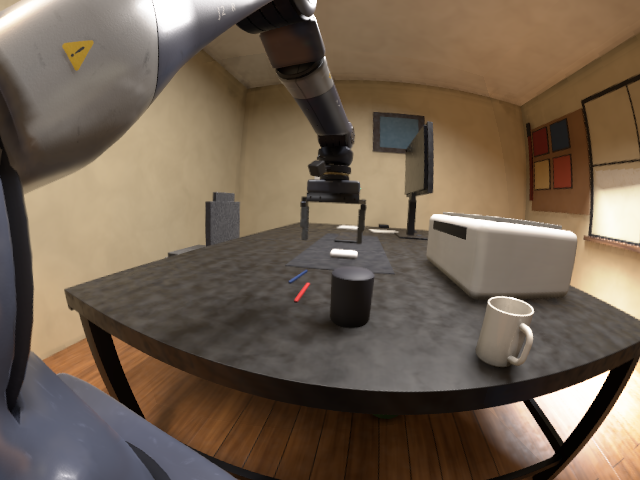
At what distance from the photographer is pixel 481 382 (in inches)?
9.85

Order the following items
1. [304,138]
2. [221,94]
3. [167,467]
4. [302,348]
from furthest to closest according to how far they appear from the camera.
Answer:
1. [304,138]
2. [221,94]
3. [302,348]
4. [167,467]

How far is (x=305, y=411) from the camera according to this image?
972mm

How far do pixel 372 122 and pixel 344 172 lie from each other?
308.3 cm

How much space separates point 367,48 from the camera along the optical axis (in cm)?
217.8

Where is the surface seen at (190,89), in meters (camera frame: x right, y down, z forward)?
(-1.456, -1.692, 2.077)

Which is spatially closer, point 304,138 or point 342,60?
point 342,60

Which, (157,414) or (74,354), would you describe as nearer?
(157,414)

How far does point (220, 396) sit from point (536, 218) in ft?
13.542

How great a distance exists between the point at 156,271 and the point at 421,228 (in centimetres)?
317.5

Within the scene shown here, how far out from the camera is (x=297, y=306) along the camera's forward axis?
536 mm

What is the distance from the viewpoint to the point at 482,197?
115.38 inches

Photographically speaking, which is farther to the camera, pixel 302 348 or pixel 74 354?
pixel 74 354

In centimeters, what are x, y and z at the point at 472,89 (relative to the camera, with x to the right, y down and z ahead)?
(227.0, -224.0, 260.2)

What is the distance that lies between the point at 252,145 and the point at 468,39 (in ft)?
10.714

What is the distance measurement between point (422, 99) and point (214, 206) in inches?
124.08

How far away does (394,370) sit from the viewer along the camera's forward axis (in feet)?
1.010

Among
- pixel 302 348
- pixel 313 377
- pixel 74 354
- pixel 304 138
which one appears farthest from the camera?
pixel 304 138

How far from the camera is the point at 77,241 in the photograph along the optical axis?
1105 mm

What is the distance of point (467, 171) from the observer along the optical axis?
2.925 metres

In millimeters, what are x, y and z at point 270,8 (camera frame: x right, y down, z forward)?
(-53, -248, 170)

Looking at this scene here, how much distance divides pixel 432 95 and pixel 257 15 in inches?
145.32

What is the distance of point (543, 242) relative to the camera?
0.482m
